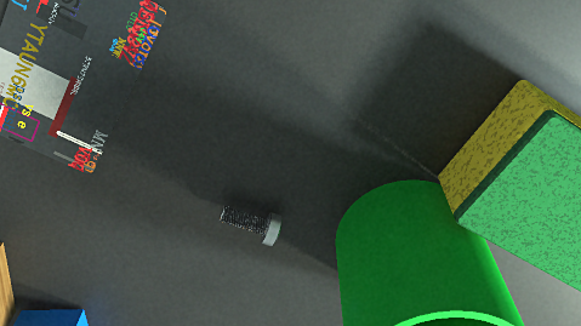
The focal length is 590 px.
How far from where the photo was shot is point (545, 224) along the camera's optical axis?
0.784 feet

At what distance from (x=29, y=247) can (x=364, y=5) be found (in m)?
0.196

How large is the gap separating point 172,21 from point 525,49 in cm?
14.3

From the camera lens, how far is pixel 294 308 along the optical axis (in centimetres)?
31.1

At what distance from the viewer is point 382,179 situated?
272mm

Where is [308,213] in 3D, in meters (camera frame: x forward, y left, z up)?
(0.282, -0.009, -0.024)

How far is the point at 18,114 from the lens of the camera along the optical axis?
0.257 metres

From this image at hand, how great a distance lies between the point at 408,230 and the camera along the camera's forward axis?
239 millimetres

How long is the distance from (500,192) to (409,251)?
1.71 inches

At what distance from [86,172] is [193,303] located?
0.089 meters

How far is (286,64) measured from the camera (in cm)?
24.5

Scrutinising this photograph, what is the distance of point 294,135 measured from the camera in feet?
0.857

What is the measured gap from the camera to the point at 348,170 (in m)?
0.270

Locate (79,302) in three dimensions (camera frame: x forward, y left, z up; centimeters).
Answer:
(31.0, 10.9, -7.2)
